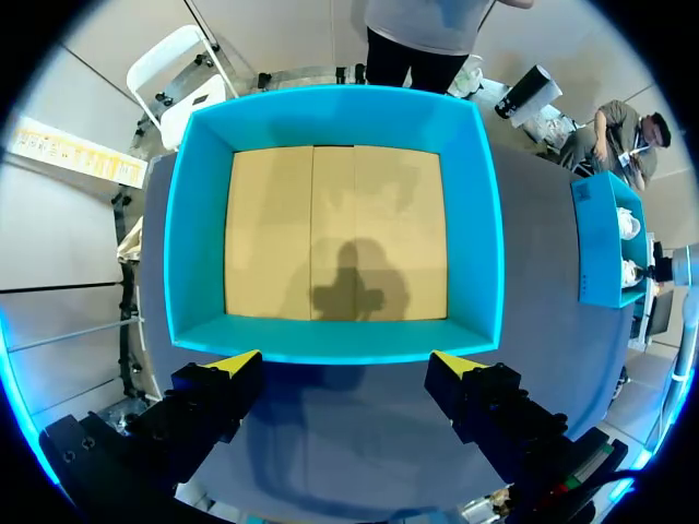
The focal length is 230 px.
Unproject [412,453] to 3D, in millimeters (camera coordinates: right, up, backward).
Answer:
(132, -380, -343)

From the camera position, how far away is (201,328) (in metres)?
0.249

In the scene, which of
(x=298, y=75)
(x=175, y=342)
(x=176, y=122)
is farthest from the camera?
(x=298, y=75)

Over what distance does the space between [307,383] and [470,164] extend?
405 mm

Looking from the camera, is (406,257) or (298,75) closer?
(406,257)

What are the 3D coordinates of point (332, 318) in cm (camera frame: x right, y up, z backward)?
(-2.2, -7.6, -33.8)

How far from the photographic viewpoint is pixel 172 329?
20.0 cm

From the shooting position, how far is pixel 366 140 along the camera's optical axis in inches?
12.64

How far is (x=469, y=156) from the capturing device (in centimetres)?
24.3

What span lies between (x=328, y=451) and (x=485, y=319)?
0.375 metres

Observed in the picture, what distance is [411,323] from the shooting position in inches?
12.52

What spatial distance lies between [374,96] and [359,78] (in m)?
1.233

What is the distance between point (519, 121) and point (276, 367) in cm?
199.8

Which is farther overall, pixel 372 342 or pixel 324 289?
pixel 324 289

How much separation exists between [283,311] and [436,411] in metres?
0.328

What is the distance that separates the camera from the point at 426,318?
33.9cm

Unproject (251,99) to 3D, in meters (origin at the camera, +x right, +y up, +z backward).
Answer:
(-0.115, 0.201, -0.206)

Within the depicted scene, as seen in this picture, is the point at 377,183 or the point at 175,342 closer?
the point at 175,342

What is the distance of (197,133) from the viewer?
0.723 feet

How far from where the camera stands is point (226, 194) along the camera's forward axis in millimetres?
333

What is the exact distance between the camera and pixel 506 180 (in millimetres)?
346

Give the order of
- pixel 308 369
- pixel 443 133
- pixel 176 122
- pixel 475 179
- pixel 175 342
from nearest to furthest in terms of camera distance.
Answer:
pixel 175 342 < pixel 475 179 < pixel 443 133 < pixel 308 369 < pixel 176 122

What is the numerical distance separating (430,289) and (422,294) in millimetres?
16
